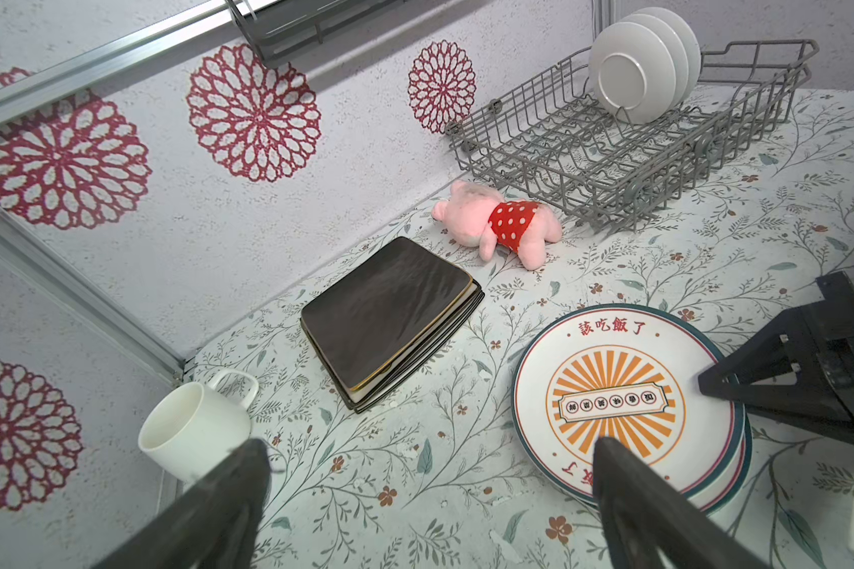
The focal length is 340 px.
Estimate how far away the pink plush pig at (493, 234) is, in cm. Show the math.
Real span: about 9.1 cm
Edges: (485, 260), (504, 200)
Apparent span = sqrt((504 - 485)^2 + (260 - 200)^2) = 63 px
Depth = focal length * real span / apparent span = 340 * 9.1 / 63 = 49.1 cm
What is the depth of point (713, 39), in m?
0.698
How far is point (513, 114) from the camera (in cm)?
82.2
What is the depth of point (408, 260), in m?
0.522
